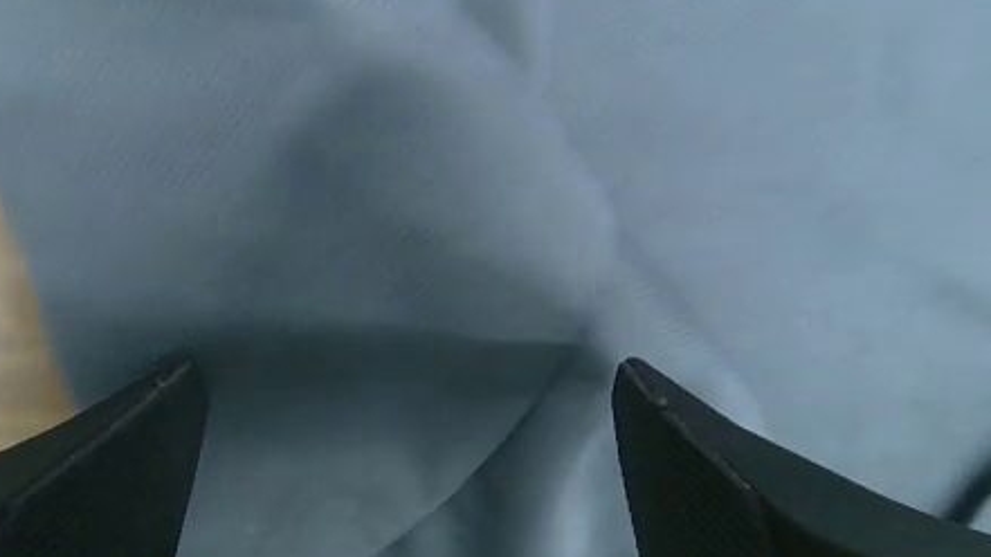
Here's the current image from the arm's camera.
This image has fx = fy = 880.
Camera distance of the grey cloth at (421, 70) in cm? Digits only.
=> 17.1
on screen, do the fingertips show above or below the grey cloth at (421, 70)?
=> below
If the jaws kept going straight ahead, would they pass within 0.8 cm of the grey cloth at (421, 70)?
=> no
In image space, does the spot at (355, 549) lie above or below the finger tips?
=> below
